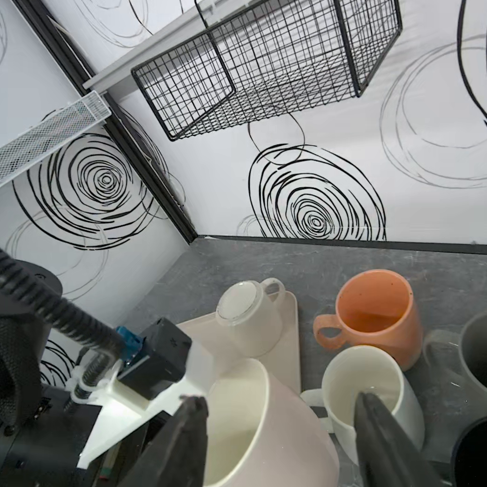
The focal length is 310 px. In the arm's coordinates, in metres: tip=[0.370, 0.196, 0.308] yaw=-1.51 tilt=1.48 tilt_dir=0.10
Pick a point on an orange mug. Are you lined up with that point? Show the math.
Orange mug: pixel (376, 319)
Going straight down, the gripper lands: below the image
Offset right in the image ~ 0.031 m
Offset up in the image ~ 0.242 m
Image right, in the arm's axes = (cos(yaw), sin(yaw)) = (cos(-1.51), sin(-1.51)) = (0.061, -0.998)
Image up, in the arm's axes = (-sin(yaw), cos(yaw)) = (0.998, 0.061)
Move = offset right * image right + offset up * image up = 0.031 * (0.061, -0.998) + 0.242 * (0.998, 0.061) = (0.243, -0.016) m
Goal = tip + move = (0.370, 0.196) + (0.243, -0.016) = (0.613, 0.180) m
Distance to move = sqrt(0.243**2 + (-0.016)**2) = 0.244 m
Lined up (within 0.02 m)? 0.244 >= 0.02, so no
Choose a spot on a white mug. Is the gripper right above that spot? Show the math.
White mug: pixel (249, 317)
Going straight down, the gripper lands: below the image
Offset right in the image ~ -0.134 m
Offset up in the image ~ 0.261 m
Image right, in the arm's axes = (cos(yaw), sin(yaw)) = (cos(-1.51), sin(-1.51)) = (0.061, -0.998)
Image up, in the arm's axes = (-sin(yaw), cos(yaw)) = (0.998, 0.061)
Move = offset right * image right + offset up * image up = -0.134 * (0.061, -0.998) + 0.261 * (0.998, 0.061) = (0.252, 0.150) m
Goal = tip + move = (0.370, 0.196) + (0.252, 0.150) = (0.622, 0.346) m
Distance to move = sqrt(0.252**2 + 0.150**2) = 0.293 m
Lined up (within 0.02 m)? 0.293 >= 0.02, so no
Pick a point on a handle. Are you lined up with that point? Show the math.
Handle: pixel (326, 321)
Going straight down, the gripper lands: below the image
Offset right in the image ~ -0.024 m
Offset up in the image ~ 0.212 m
Image right, in the arm's axes = (cos(yaw), sin(yaw)) = (cos(-1.51), sin(-1.51)) = (0.061, -0.998)
Image up, in the arm's axes = (-sin(yaw), cos(yaw)) = (0.998, 0.061)
Move = offset right * image right + offset up * image up = -0.024 * (0.061, -0.998) + 0.212 * (0.998, 0.061) = (0.210, 0.037) m
Goal = tip + move = (0.370, 0.196) + (0.210, 0.037) = (0.580, 0.233) m
Distance to move = sqrt(0.210**2 + 0.037**2) = 0.213 m
Lined up (within 0.02 m)? 0.213 >= 0.02, so no
